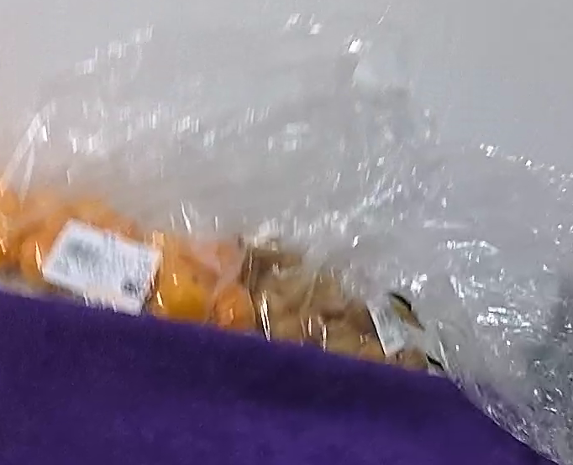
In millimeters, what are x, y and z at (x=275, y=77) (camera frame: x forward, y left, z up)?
(317, 3, 98)

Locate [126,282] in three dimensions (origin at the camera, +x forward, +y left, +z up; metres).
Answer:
(0.260, 0.083, -0.025)

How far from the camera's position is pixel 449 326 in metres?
0.304

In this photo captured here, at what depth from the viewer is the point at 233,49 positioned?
29.3cm

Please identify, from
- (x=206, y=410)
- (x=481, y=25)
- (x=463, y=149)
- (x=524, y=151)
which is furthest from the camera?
(x=524, y=151)

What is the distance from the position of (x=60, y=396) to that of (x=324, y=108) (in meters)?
0.256

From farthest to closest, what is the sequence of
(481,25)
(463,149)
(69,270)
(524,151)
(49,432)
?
(524,151) → (481,25) → (463,149) → (69,270) → (49,432)

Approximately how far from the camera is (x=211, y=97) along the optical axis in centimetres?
31.8

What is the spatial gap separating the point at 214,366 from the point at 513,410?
0.185m

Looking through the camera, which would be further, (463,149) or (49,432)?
(463,149)

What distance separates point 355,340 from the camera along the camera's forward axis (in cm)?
29.2

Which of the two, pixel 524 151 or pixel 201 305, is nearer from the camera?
pixel 201 305

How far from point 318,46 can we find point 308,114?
83mm

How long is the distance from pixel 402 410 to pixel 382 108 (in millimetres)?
222

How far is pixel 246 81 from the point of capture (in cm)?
31.9

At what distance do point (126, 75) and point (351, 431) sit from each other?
23.7 cm

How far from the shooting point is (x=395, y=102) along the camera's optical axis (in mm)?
394

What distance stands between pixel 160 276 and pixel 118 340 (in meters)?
0.070

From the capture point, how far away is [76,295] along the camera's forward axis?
253mm

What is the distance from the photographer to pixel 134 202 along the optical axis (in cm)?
29.8

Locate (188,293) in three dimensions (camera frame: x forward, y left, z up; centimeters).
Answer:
(26.6, 5.1, -3.2)

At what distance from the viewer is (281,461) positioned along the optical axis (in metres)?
0.210

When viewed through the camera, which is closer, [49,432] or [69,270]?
[49,432]
